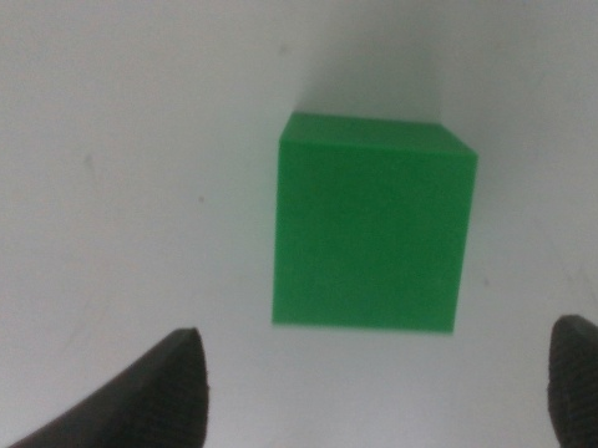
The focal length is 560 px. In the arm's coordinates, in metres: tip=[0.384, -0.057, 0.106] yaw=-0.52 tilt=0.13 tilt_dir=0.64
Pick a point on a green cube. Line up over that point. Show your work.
Green cube: at (376, 174)
Where the gripper would land: (376, 306)
Offset right in the image: about 0.001 m
Offset up in the image: about 0.034 m
Image right, in the arm's axes = (cos(yaw), sin(yaw)) = (cos(-0.52), sin(-0.52)) = (0.868, -0.497)
Image up, in the arm's axes = (-sin(yaw), cos(yaw)) = (0.497, 0.868)
Move = offset right * image right + offset up * image up = 0.001 * (0.868, -0.497) + 0.034 * (0.497, 0.868) = (0.018, 0.029) m
New position = tip + move = (0.384, -0.057) + (0.018, 0.029) = (0.402, -0.028) m
Distance to move = sqrt(0.018^2 + 0.029^2) = 0.034 m
Already lined up (within 0.02 m)? 0.034 >= 0.02, so no
